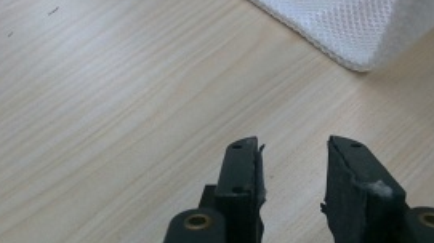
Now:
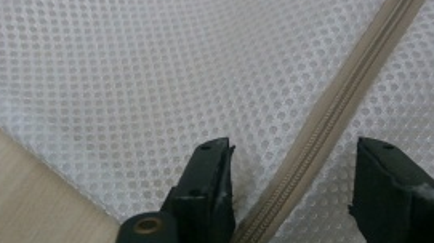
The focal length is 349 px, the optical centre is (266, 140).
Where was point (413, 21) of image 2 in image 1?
out of view
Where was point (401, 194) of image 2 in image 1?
on the gripper
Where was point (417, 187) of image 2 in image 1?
on the gripper
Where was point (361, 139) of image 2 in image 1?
on the gripper
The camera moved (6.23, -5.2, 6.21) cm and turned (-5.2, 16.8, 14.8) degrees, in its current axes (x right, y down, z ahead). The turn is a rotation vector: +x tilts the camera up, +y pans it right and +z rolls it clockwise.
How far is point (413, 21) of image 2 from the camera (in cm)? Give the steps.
Match in image 1: out of view, so can't triangulate
Estimated depth ≈ 12.0 cm
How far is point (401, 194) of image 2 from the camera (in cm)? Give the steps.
Match in image 1: it moves with the camera, so can't triangulate
Estimated depth ≈ 7.1 cm
